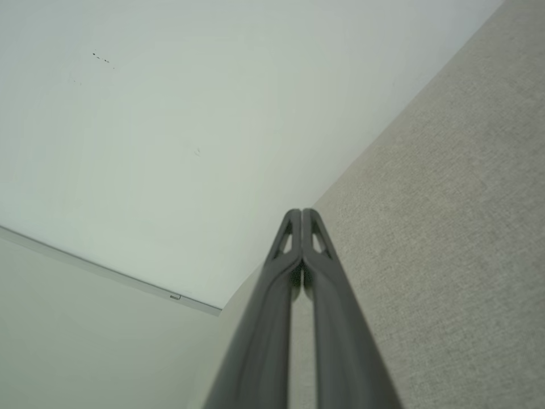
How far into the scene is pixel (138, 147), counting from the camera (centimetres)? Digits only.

72.3

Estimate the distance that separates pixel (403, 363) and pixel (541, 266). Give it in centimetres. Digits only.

11.0

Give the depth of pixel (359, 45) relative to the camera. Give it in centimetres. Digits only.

49.9

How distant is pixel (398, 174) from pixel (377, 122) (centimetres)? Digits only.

32.8

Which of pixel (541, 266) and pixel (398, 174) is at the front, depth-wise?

pixel (541, 266)

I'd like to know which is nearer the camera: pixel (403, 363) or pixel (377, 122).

pixel (403, 363)

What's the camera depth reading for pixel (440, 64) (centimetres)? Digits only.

48.8

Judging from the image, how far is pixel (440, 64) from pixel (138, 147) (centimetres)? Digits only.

70.3

